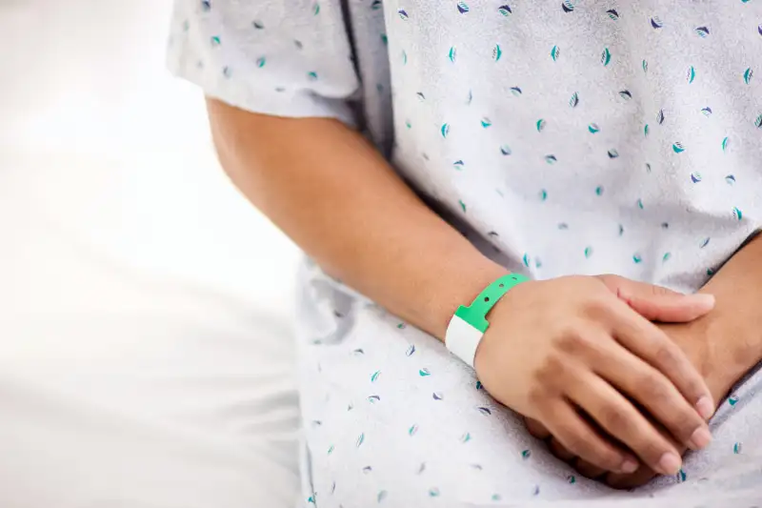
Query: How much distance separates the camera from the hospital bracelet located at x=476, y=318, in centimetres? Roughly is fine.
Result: 72
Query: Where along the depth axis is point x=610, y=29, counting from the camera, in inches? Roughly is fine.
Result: 29
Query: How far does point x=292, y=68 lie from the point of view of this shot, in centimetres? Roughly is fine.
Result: 78
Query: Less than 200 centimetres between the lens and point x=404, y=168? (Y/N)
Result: Y.
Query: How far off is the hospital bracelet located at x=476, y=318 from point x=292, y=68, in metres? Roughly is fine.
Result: 0.22
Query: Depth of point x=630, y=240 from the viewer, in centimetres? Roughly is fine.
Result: 80
